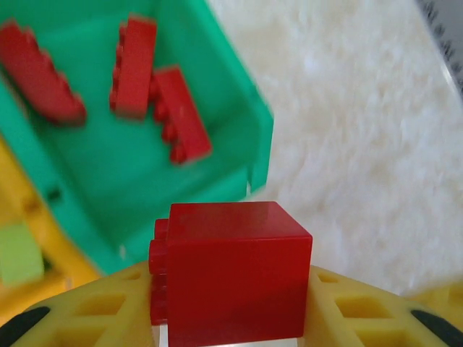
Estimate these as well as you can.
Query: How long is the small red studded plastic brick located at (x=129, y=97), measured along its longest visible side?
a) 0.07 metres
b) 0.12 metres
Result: a)
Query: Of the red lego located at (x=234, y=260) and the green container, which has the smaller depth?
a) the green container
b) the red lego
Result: b)
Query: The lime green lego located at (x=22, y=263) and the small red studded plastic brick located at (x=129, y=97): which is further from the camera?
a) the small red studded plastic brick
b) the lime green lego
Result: a)
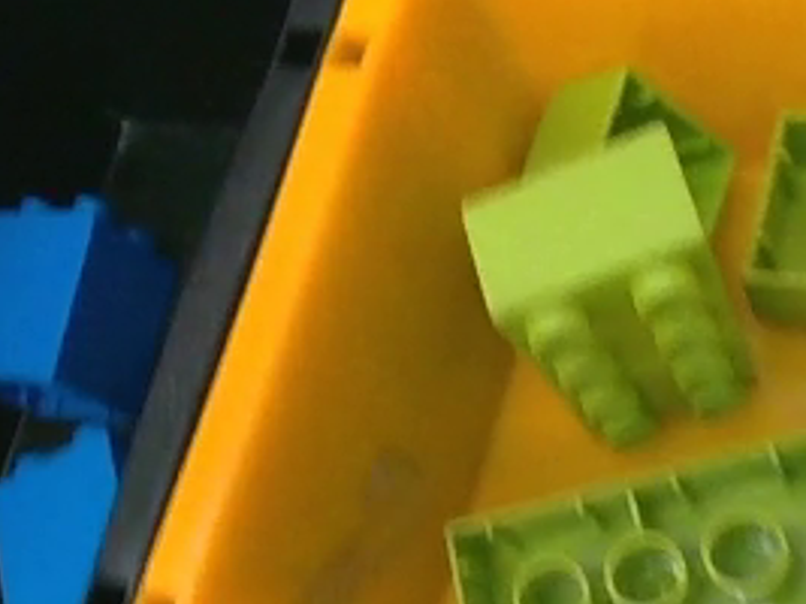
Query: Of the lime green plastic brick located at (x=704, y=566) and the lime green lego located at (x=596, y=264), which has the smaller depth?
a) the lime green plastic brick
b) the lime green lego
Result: b)
